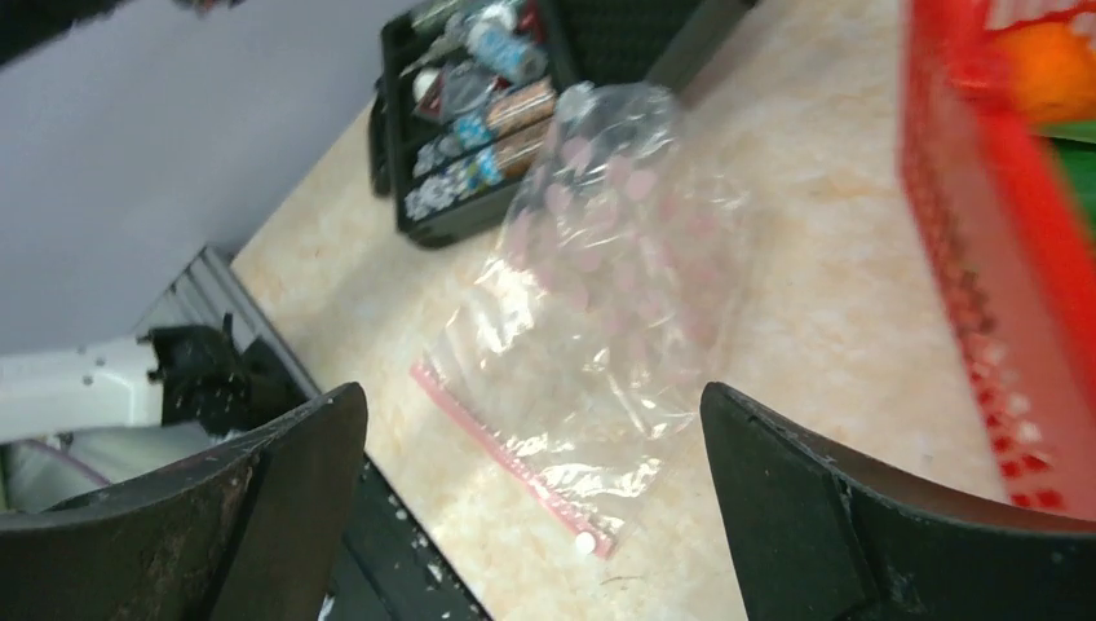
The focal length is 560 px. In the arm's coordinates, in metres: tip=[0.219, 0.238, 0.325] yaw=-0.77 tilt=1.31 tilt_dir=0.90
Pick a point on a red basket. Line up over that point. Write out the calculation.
Red basket: at (980, 232)
Going straight down, the gripper lands at: (684, 504)
Gap right in the image ≈ 0.179 m
Gap up in the image ≈ 0.112 m
Image right, in the arm's axes = (cos(yaw), sin(yaw)) = (cos(-0.77), sin(-0.77)) = (0.718, -0.696)
Image up, in the arm's axes = (-sin(yaw), cos(yaw)) = (0.696, 0.718)
Move = gap right × image right + gap up × image up = 0.179 × (0.718, -0.696) + 0.112 × (0.696, 0.718) = (0.206, -0.044) m
New position = tip + move = (0.219, 0.238) + (0.206, -0.044) = (0.425, 0.194) m
Length of the move = √(0.206² + (-0.044)²) = 0.211 m
Lined up already (within 0.02 m)? 0.211 ≥ 0.02, so no
